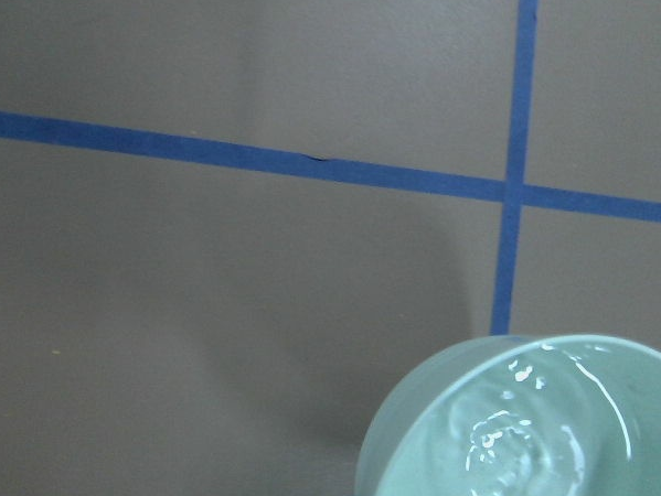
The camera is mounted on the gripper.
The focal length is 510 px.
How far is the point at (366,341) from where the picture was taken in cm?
~23.4 centimetres.
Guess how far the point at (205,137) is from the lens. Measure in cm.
~21.4 centimetres.
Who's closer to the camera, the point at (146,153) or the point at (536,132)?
The point at (146,153).
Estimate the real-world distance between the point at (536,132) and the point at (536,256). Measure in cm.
~5.9 centimetres.
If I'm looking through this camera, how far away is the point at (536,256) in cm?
~24.9 centimetres.
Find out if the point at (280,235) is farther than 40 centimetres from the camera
No.
